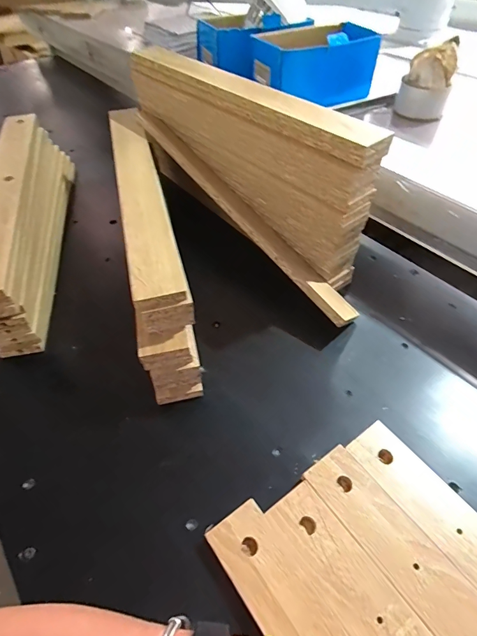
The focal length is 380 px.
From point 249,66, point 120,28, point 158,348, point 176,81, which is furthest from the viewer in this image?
point 120,28

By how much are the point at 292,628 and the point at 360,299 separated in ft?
1.263

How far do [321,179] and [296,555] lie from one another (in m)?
0.397

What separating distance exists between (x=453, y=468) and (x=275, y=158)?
1.369ft

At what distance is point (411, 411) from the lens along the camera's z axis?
41.0 cm

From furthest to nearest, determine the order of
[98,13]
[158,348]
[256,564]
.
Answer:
[98,13] → [158,348] → [256,564]

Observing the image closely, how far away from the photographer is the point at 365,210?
0.461 metres

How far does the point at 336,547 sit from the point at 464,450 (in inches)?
6.73

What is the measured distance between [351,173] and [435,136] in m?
0.311

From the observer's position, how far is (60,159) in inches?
28.93

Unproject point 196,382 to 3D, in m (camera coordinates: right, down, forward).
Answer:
(-0.047, 0.072, 0.426)

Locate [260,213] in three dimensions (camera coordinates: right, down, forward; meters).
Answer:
(0.033, -0.159, 0.577)

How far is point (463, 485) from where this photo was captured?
367mm

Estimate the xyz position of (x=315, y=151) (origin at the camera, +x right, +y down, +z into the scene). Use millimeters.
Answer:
(90, -194, 445)

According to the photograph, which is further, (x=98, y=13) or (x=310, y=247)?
(x=98, y=13)

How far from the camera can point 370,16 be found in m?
0.896

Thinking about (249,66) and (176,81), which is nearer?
(176,81)

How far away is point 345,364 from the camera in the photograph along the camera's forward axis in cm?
45.3

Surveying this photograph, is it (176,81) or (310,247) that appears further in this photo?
(176,81)

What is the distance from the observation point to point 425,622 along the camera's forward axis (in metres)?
0.287

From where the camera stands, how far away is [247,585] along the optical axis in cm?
30.7

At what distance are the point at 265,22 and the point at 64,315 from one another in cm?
64.3

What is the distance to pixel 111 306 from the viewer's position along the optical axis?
2.427ft
